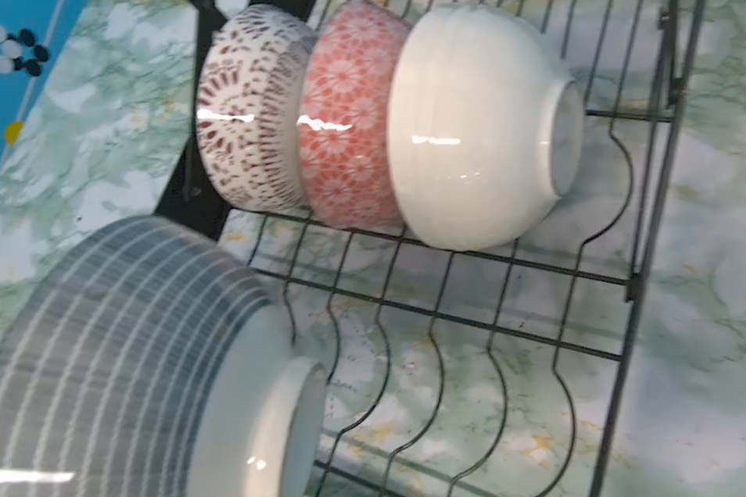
How far should the jaws open to grab the cream bowl near x=475, y=126 in cm? A rough figure will do. Number only.
=> 9
Tell me the distance between the pink bowl near x=353, y=117 and the black-and-white bowl near x=252, y=110. (in cm) A rough figure will do. Number only.
=> 7
